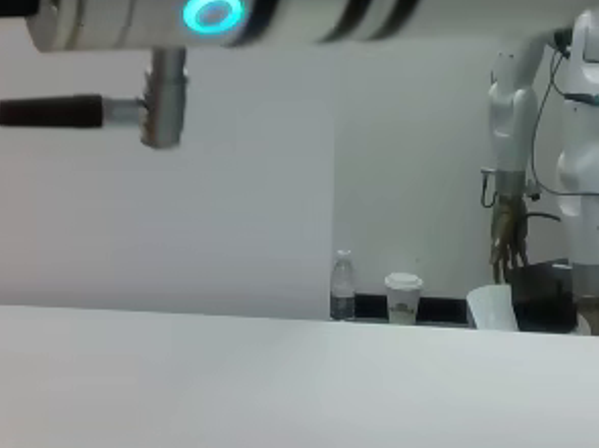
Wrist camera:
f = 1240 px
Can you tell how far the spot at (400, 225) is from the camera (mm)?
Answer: around 2804 mm
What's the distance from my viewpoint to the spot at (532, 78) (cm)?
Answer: around 233.4 cm
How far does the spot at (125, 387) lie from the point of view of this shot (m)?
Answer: around 0.652 m
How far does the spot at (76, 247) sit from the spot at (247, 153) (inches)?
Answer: around 4.9 in
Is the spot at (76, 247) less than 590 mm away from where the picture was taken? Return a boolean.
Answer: false
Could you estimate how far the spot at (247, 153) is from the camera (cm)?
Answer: around 75.9 cm
